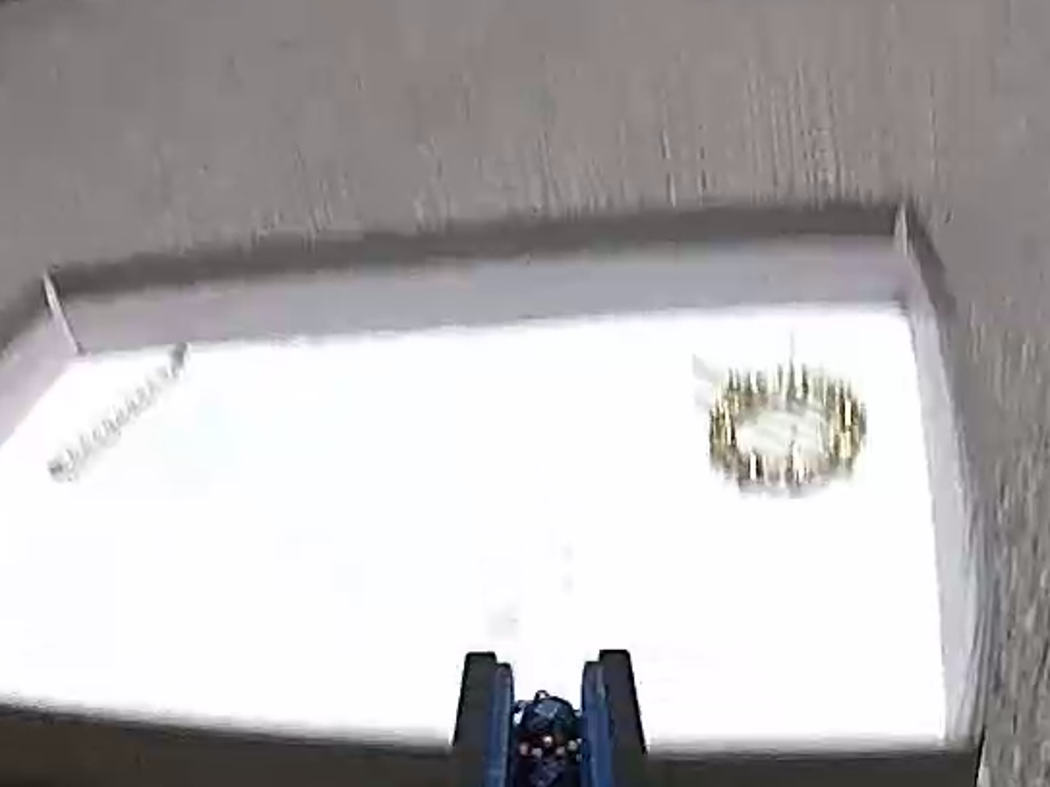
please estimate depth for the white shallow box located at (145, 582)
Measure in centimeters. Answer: 30.0
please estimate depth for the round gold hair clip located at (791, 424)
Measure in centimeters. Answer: 30.2
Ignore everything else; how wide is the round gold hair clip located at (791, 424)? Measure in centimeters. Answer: 4.0
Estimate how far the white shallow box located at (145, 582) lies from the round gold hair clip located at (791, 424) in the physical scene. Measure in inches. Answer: 6.8
